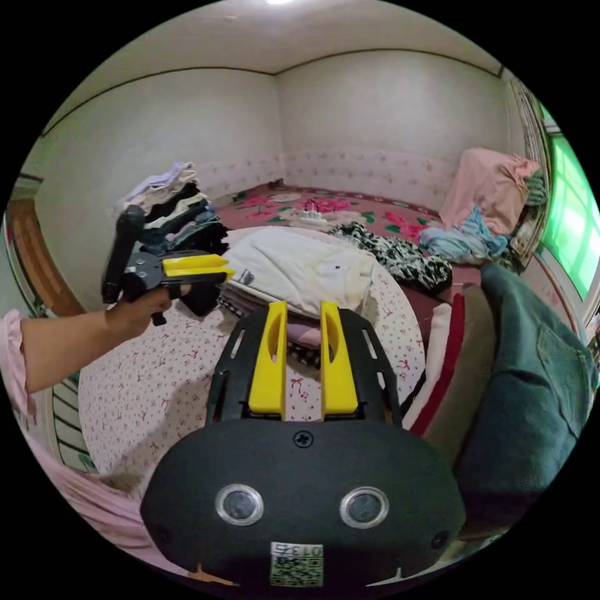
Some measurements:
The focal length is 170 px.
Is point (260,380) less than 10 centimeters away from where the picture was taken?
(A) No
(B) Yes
(B) Yes
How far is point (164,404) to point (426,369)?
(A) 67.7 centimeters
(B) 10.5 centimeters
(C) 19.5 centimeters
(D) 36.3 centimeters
(A) 67.7 centimeters
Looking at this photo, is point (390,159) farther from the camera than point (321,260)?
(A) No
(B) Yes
(B) Yes
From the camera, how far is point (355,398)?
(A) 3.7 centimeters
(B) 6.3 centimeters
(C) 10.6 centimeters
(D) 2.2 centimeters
(B) 6.3 centimeters
